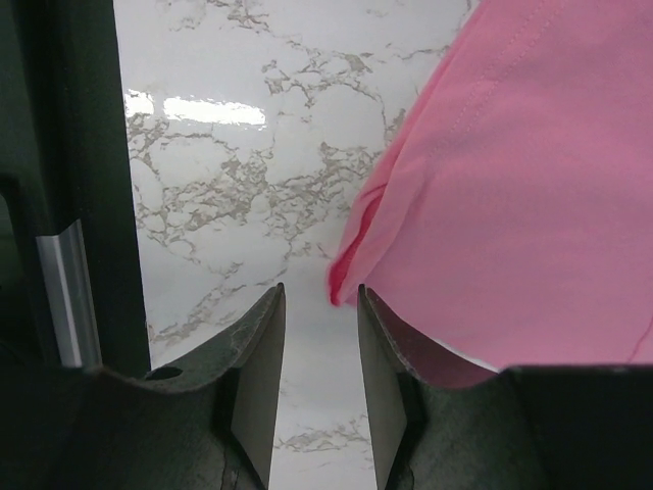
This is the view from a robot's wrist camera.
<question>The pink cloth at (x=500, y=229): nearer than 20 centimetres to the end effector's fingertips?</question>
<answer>yep</answer>
